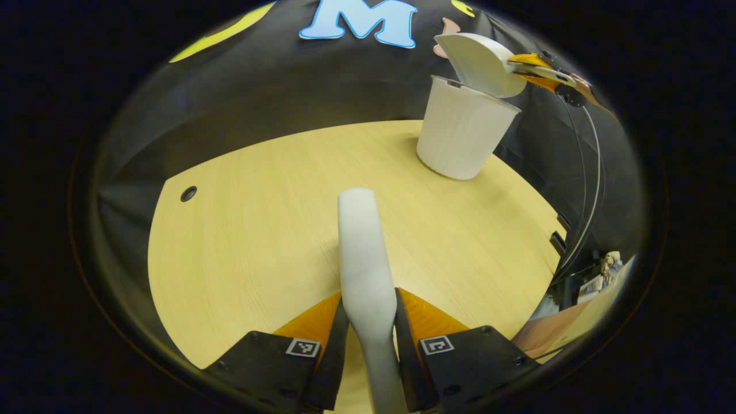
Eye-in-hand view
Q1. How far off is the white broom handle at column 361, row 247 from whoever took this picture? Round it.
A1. Roughly 13cm.

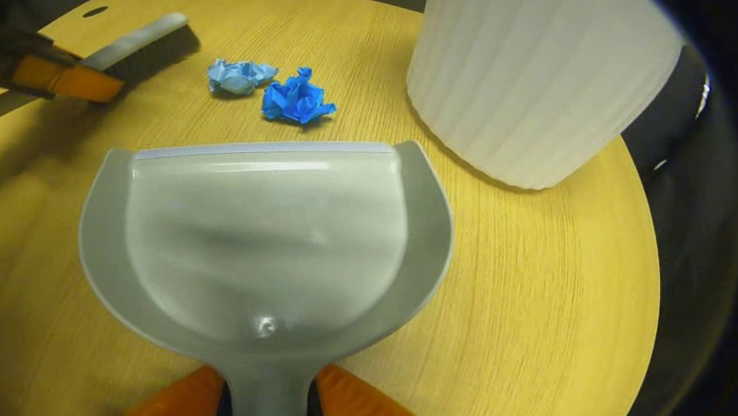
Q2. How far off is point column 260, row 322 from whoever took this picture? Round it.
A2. Roughly 14cm.

